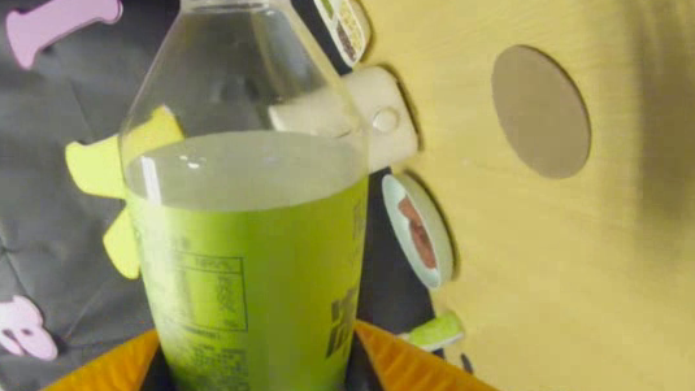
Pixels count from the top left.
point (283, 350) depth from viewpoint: 0.10 m.
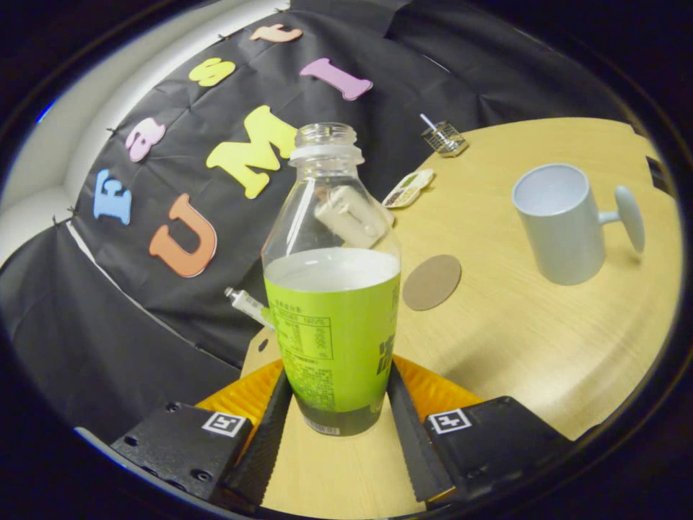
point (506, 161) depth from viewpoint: 0.34 m.
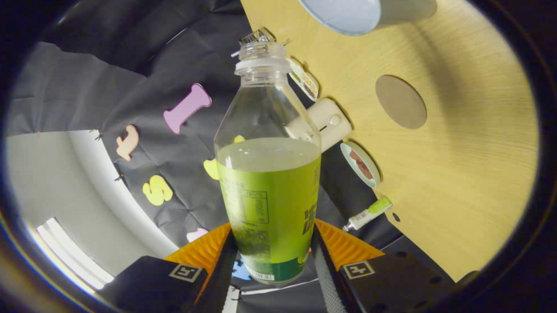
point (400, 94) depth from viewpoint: 0.22 m.
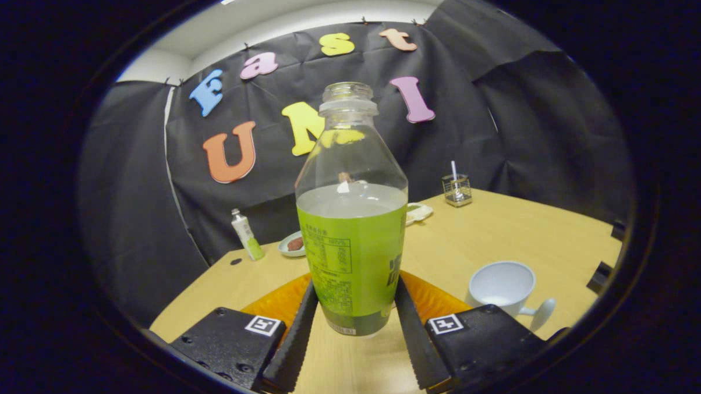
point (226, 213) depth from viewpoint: 0.75 m.
